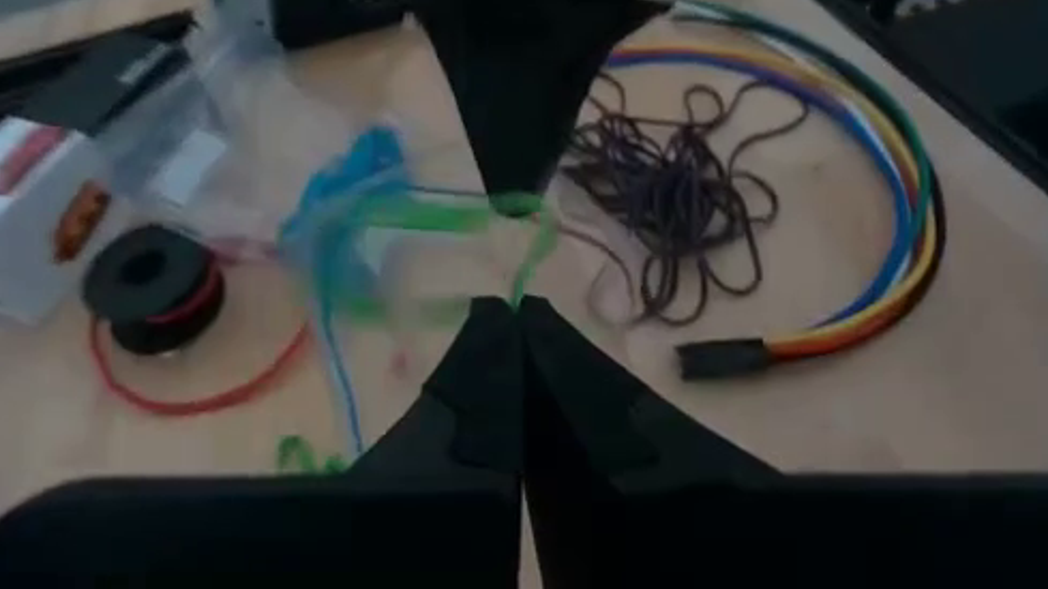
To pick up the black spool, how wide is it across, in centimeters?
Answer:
approx. 7.0 cm
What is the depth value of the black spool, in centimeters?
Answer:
approx. 36.3 cm
